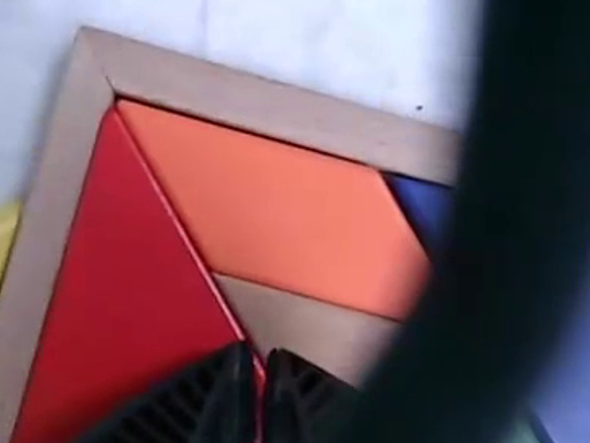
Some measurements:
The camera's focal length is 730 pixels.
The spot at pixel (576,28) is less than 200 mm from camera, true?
Yes.
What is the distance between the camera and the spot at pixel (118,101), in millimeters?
141 mm.
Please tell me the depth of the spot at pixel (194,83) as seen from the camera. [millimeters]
141 mm.
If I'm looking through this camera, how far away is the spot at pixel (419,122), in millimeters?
145 mm.
